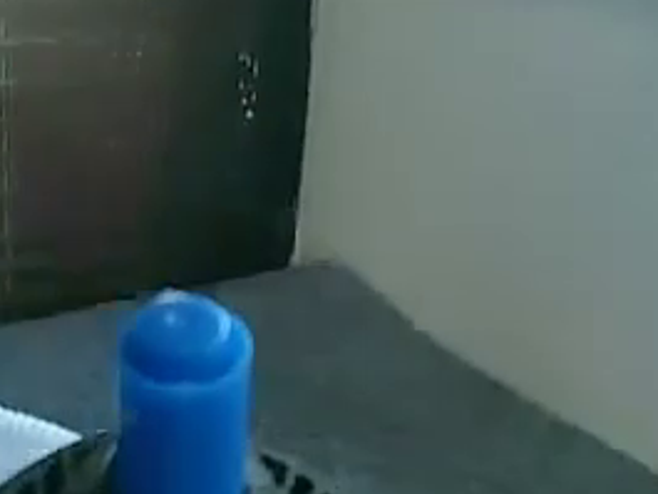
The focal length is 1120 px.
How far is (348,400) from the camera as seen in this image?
53.6 centimetres

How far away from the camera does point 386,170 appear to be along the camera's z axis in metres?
0.64

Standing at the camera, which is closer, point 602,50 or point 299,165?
point 602,50

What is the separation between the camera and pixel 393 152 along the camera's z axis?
63.0cm

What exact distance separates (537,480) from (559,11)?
0.21 meters

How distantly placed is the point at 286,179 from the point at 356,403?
8.05 inches

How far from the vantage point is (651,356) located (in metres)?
0.51

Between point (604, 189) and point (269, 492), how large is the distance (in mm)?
425

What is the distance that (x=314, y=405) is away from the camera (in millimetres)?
526

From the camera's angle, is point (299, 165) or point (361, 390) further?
point (299, 165)

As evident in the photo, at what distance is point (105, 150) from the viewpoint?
2.044ft

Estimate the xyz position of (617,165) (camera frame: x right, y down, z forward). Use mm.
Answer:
(128, -37, 511)

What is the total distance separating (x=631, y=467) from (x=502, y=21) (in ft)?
0.71

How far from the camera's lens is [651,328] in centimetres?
50.7

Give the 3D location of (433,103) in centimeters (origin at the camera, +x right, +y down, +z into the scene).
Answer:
(5.5, -7.6, 59.6)

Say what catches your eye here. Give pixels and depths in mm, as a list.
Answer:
- blue pen (180,378): 103 mm

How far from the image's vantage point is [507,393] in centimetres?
56.2
